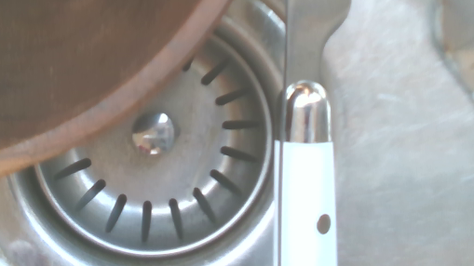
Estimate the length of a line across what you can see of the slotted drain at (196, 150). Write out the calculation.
Physical size ≈ 7.4 cm
Edge pixels: (82, 235), (265, 100)
Size in pixels = √((265 − 82)² + (235 − 100)²) = 227 px
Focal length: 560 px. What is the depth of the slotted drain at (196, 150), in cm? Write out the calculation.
Depth = focal length × physical size / size in pixels = 560 × 7.4 / 227 = 18.3 cm
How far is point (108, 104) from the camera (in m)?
0.121
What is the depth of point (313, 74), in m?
0.147
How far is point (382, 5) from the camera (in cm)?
17.6
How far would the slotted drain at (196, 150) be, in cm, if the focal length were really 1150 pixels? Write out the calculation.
Depth = focal length × physical size / size in pixels = 1150 × 7.4 / 227 = 37.5 cm
